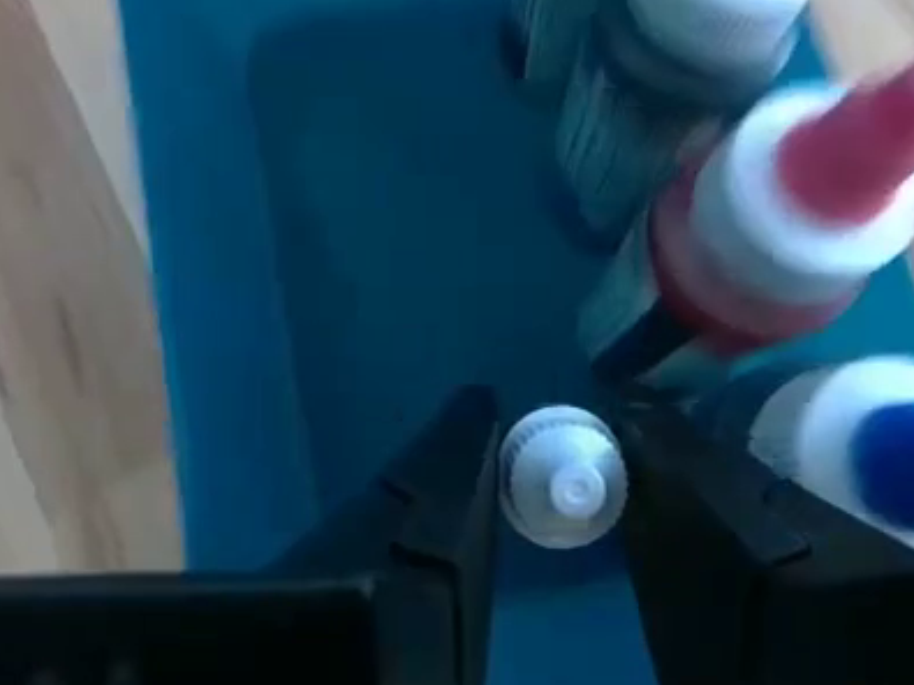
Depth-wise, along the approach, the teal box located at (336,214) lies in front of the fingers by 9.3 cm.
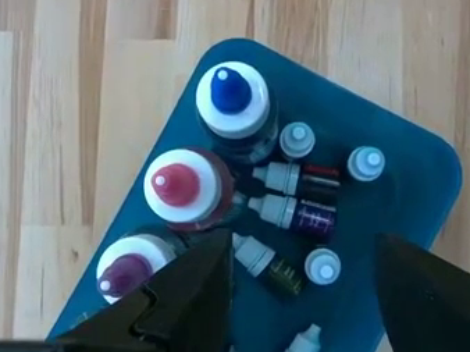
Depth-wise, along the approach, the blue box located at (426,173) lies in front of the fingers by 10.1 cm.
